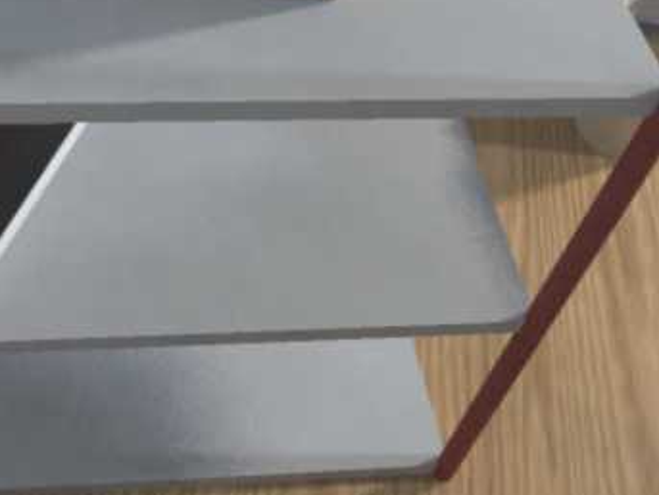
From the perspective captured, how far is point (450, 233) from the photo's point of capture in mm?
488

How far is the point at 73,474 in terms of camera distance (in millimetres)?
525

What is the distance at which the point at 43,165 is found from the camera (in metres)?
0.453

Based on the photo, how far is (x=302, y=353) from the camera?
1.942ft

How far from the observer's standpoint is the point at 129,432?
54.4cm

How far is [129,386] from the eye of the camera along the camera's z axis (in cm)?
55.8

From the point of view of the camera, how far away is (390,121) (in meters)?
0.521

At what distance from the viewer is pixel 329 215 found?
0.480 metres
